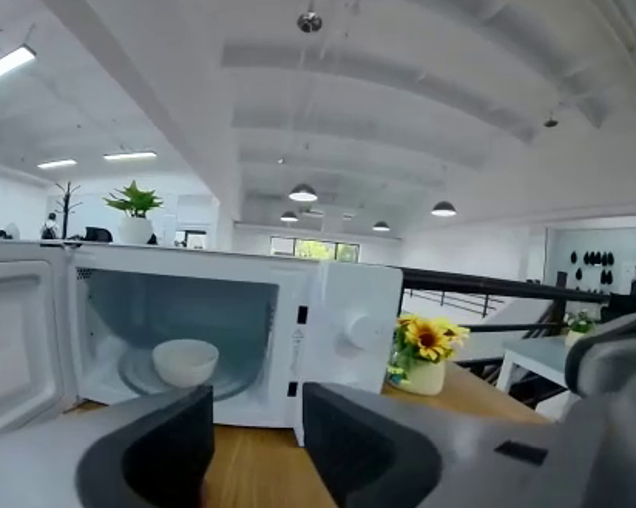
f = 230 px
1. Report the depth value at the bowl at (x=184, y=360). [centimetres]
I'd estimate 28 cm.
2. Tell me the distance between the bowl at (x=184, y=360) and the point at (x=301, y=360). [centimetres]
Best guess: 18 cm.
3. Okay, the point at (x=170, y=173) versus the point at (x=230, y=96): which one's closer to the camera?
That would be the point at (x=230, y=96).
